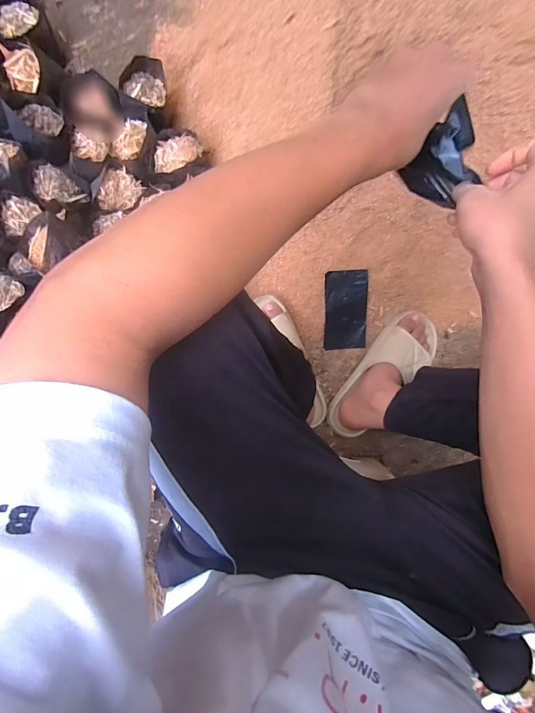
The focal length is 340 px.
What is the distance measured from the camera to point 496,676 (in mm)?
358

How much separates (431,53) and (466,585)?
1.515 feet

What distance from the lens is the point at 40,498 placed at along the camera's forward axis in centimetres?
11.0

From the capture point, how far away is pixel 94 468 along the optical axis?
127 mm

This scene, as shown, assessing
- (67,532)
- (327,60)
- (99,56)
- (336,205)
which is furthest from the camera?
(99,56)

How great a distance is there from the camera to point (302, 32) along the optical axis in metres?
0.556

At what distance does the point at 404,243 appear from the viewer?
27.08 inches

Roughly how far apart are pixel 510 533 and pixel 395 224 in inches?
21.44

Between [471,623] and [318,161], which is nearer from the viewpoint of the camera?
[318,161]

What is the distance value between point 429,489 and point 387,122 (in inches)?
13.11

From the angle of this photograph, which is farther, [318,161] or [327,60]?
[327,60]

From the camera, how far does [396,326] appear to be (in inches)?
26.32

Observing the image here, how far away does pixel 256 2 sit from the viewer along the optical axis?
25.25 inches

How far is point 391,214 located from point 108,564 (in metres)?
0.698

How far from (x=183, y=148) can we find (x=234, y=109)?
4.91 inches

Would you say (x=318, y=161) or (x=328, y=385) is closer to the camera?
(x=318, y=161)

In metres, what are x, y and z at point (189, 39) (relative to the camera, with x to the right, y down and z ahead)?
(-0.165, -0.629, 0.729)

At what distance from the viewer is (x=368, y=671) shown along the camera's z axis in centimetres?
21.2

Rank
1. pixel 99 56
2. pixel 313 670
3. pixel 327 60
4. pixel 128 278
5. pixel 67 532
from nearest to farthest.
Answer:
pixel 67 532
pixel 128 278
pixel 313 670
pixel 327 60
pixel 99 56

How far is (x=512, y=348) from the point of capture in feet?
1.020

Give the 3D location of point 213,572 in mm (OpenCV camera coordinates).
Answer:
(-55, 211, 315)

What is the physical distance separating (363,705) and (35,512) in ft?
0.737

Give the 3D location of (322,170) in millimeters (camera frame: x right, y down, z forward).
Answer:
(32, -115, 228)
